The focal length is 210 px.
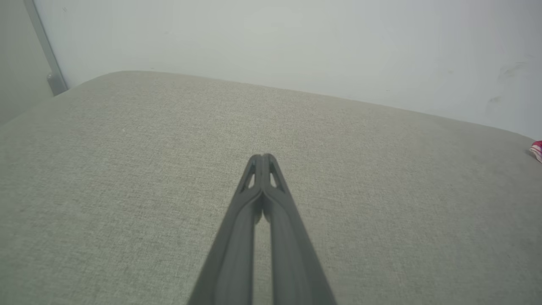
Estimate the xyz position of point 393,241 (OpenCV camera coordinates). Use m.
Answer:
(0.119, 0.094, 0.197)

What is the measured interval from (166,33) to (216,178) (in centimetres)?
57.7

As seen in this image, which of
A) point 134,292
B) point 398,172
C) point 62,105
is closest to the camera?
point 134,292

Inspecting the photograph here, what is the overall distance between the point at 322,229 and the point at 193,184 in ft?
0.449

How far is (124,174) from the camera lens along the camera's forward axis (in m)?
0.215

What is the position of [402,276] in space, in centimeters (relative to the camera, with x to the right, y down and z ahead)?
(11.6, 11.6, 17.5)

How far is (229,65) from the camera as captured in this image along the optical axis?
64.1 centimetres

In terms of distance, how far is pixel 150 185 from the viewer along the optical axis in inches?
8.19

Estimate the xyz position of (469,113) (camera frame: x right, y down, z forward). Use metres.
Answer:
(0.681, -0.105, 0.679)

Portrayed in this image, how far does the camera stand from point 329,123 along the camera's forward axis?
1.140 ft

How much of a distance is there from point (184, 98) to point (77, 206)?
0.227 meters

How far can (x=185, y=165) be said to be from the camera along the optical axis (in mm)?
233

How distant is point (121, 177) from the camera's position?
211 mm

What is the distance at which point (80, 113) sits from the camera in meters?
0.297

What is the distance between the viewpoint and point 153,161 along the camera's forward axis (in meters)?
0.234

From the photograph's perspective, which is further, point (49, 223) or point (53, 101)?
point (53, 101)

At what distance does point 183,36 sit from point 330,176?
0.597 m

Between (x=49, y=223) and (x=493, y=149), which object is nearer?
(x=49, y=223)

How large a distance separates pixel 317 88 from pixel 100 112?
1.836ft

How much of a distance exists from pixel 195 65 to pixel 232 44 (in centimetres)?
14.0

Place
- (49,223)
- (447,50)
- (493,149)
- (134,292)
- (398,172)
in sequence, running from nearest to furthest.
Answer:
(134,292), (49,223), (398,172), (493,149), (447,50)

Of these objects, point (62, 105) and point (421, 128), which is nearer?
point (62, 105)

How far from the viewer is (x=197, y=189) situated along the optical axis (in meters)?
0.212
